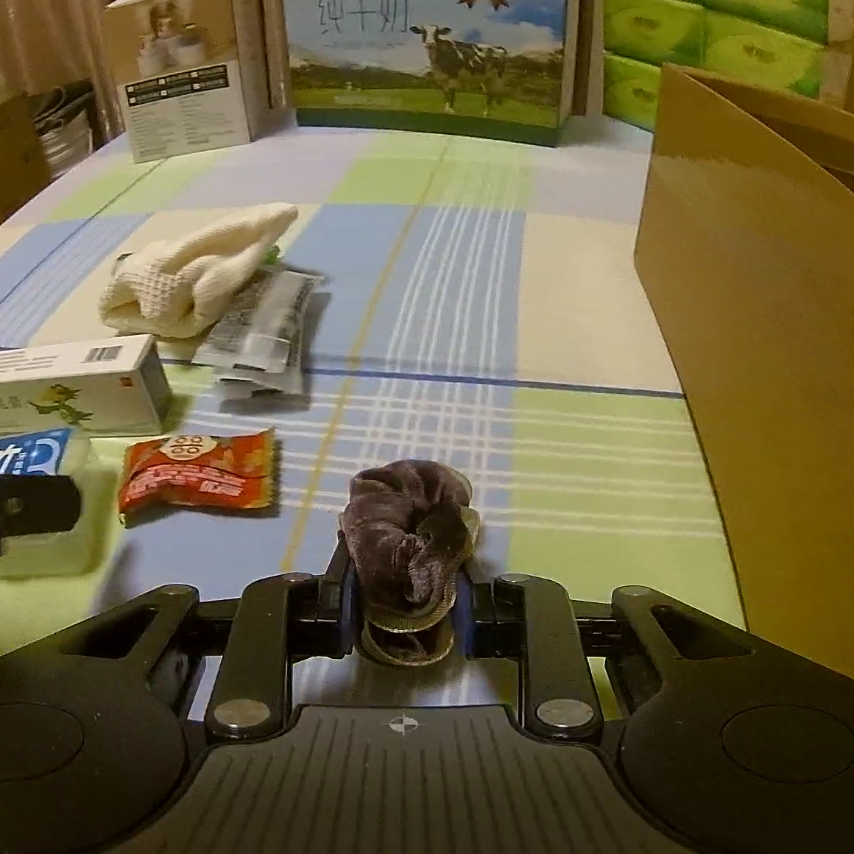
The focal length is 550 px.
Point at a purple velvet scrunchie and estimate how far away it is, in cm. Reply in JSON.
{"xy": [409, 539], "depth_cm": 12.4}
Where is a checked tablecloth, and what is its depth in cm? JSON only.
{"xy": [551, 354], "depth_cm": 26.0}
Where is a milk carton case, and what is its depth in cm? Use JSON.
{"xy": [430, 35], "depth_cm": 41.5}
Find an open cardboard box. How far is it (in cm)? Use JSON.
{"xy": [810, 296], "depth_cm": 12.5}
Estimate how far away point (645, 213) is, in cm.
28.2
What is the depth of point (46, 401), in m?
0.22
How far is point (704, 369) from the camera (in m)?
0.21
